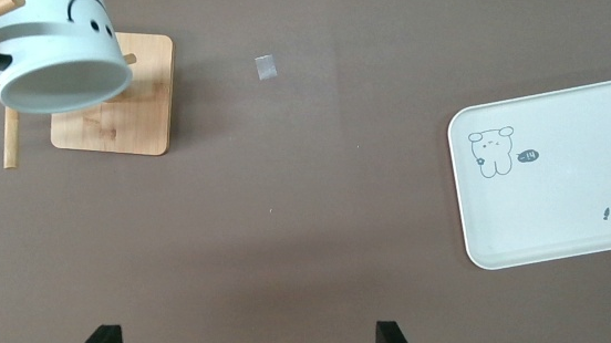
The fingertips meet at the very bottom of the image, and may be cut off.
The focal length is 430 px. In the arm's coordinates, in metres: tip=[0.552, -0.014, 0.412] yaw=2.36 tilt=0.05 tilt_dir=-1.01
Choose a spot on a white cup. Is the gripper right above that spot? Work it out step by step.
White cup: at (55, 55)
Going straight down, the gripper lands at: (287, 193)
Error right in the picture ≈ -0.149 m
Error up in the picture ≈ 0.134 m
Picture right, in the arm's axes = (cos(yaw), sin(yaw)) = (cos(2.36), sin(2.36)) = (-0.710, 0.704)
Picture up, in the arm's axes = (-sin(yaw), cos(yaw)) = (-0.704, -0.710)
Move = error right * picture right + error up * picture up = -0.149 * (-0.710, 0.704) + 0.134 * (-0.704, -0.710) = (0.011, -0.200) m
Target = tip + move = (0.552, -0.014) + (0.011, -0.200) = (0.563, -0.214) m
Length of the move = sqrt(0.011^2 + (-0.200)^2) = 0.200 m
Lined up (within 0.02 m)? 0.200 >= 0.02, so no
